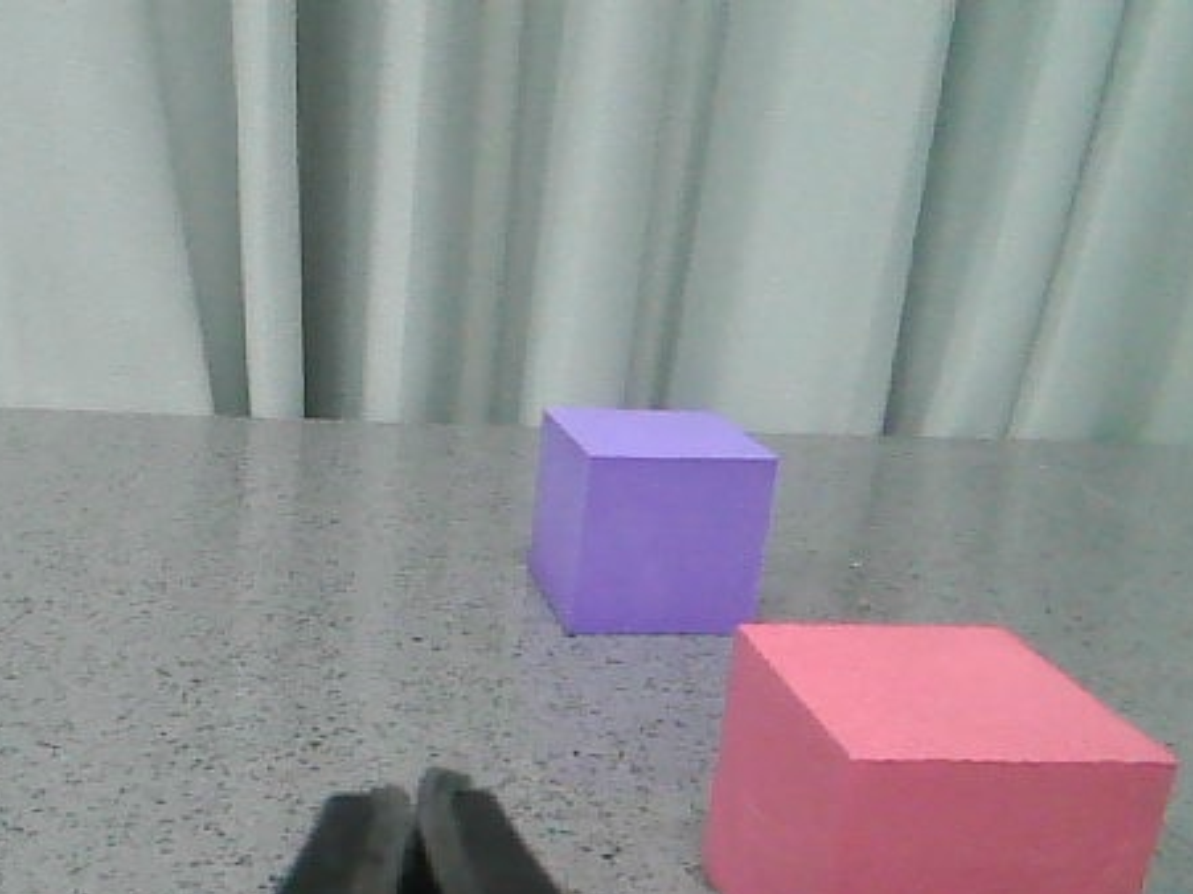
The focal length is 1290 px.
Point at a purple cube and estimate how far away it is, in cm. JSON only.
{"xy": [649, 519], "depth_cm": 40.1}
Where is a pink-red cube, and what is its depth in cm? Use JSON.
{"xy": [935, 821], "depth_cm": 22.7}
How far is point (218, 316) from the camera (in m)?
0.66
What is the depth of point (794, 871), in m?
0.25
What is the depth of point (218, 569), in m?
0.45
